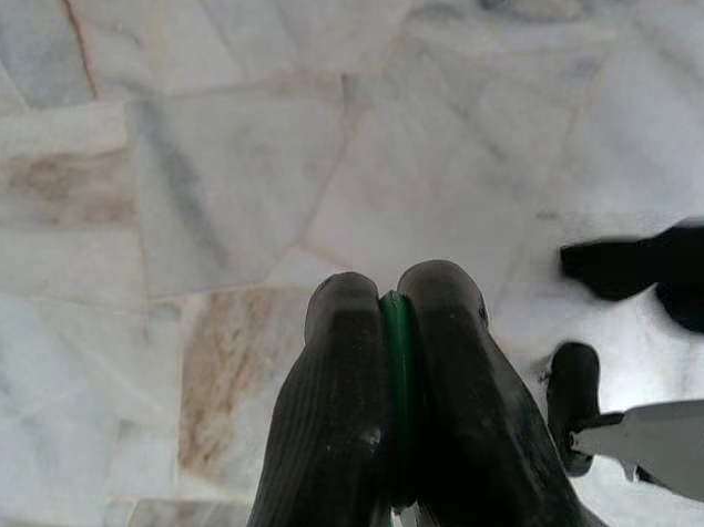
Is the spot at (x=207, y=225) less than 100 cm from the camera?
yes
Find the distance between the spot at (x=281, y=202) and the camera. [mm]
688 mm
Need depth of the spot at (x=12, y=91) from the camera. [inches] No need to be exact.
28 in
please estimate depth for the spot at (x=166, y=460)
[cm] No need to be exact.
66 cm
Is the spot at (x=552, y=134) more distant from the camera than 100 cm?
no
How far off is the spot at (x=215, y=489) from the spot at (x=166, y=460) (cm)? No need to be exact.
8 cm
